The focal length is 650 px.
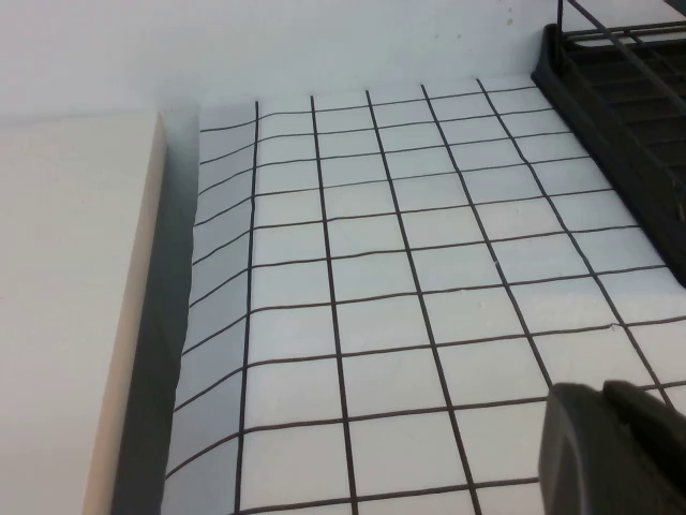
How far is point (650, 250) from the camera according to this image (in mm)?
370

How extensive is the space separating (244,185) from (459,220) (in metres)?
0.159

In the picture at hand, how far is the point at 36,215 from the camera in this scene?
1.502 feet

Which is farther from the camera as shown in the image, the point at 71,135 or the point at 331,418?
the point at 71,135

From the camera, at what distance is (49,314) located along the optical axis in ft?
1.229

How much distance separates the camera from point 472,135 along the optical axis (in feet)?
1.612

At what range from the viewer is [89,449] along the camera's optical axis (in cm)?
30.1

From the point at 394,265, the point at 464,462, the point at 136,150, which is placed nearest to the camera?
the point at 464,462

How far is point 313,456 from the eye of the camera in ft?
0.932

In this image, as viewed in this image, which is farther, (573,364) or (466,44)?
(466,44)

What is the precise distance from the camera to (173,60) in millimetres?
546

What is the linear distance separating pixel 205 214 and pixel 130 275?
77mm

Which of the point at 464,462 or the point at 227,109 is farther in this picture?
the point at 227,109

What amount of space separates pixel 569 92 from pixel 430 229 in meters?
0.186

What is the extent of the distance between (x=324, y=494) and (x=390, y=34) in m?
0.396

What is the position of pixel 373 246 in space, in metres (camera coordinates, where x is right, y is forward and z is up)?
(0.017, 0.396, 0.011)

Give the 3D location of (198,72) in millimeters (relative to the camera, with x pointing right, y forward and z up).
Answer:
(-124, 554, 162)

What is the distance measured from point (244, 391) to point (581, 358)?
0.163 m

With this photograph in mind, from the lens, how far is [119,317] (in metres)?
0.370

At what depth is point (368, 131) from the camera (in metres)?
0.512

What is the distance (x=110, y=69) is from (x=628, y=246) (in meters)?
0.425

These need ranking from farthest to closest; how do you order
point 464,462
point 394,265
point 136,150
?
1. point 136,150
2. point 394,265
3. point 464,462

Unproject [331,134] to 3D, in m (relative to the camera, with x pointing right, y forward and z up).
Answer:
(-0.011, 0.513, 0.102)
